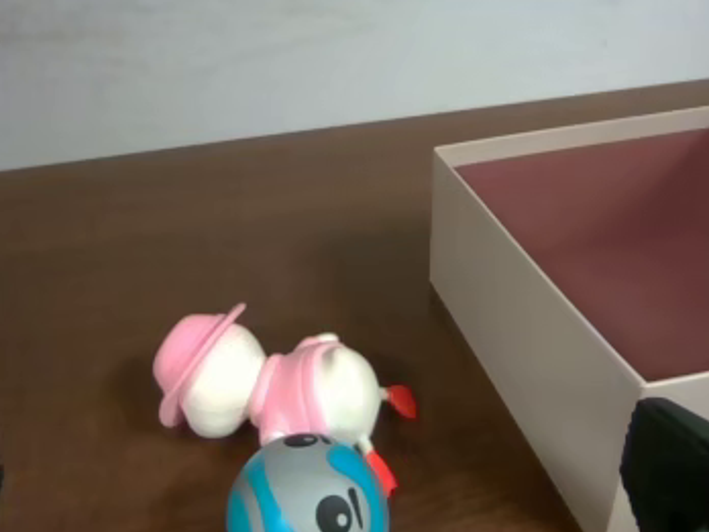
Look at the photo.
Prompt: Does the ray from the fingers go within 4.7 centimetres of the blue-and-grey ball toy near (306, 500)? (Y/N)
Response: N

Prompt: Which side would I find the box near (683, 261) on relative to my fingers, left or right?
Response: Right!

Prompt: How far to the left or right of where the gripper is pointing is the pink toy near (306, 392), in cm?
Response: Approximately 0.4 centimetres to the left.

